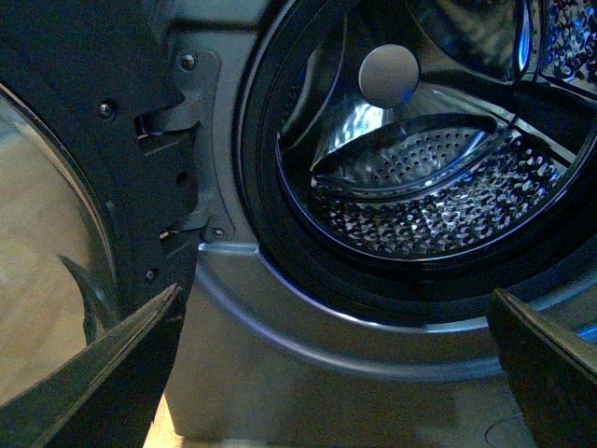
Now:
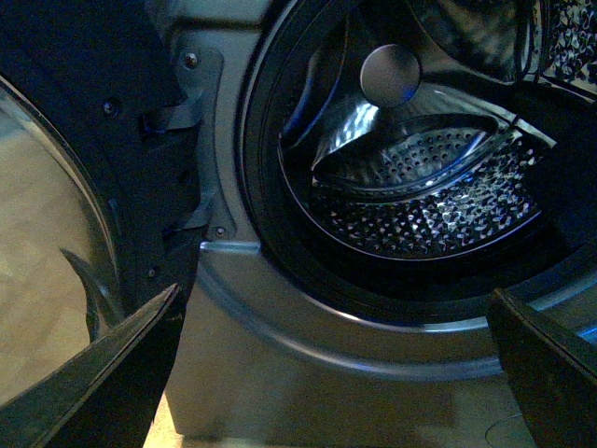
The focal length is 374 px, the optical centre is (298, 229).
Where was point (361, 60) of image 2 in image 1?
[359, 60]
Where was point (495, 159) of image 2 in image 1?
[494, 158]
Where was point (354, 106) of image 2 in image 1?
[353, 107]
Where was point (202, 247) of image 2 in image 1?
[201, 249]
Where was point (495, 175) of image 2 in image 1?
[494, 174]
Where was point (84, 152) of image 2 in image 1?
[80, 155]
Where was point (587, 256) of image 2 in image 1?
[586, 255]
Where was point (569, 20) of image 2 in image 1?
[567, 19]
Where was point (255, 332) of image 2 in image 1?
[254, 334]
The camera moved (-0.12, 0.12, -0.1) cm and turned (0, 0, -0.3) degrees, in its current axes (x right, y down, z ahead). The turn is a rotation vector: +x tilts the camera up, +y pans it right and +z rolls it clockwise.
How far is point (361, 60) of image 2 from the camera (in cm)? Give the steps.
Same point in image 1: (359, 60)
Lens distortion: small
With the camera's turn undone = (359, 60) rotated by (0, 0, 0.3) degrees = (360, 60)
Disparity in x = 360 - 361 = -1 px, too small to triangulate
Estimated depth ~ 66.4 cm
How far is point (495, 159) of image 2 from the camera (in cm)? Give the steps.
Same point in image 1: (494, 158)
Lens distortion: small
With the camera's turn undone = (494, 158) rotated by (0, 0, 0.3) degrees = (494, 159)
Disparity in x = 494 - 495 = -1 px, too small to triangulate
Estimated depth ~ 65.3 cm
